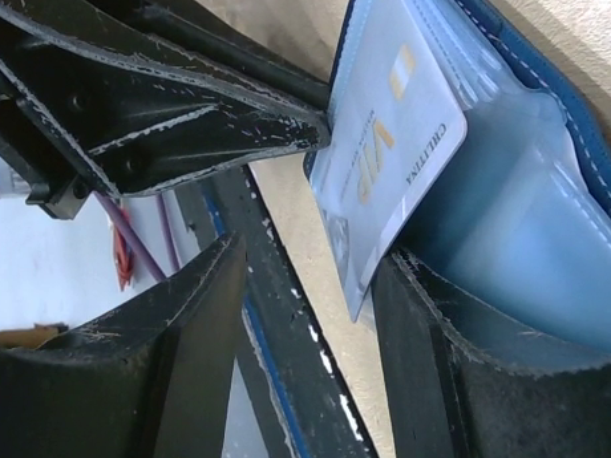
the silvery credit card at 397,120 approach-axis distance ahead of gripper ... 7mm
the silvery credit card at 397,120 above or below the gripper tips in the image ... above
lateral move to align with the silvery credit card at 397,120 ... 22mm to the right
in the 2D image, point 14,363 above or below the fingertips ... below
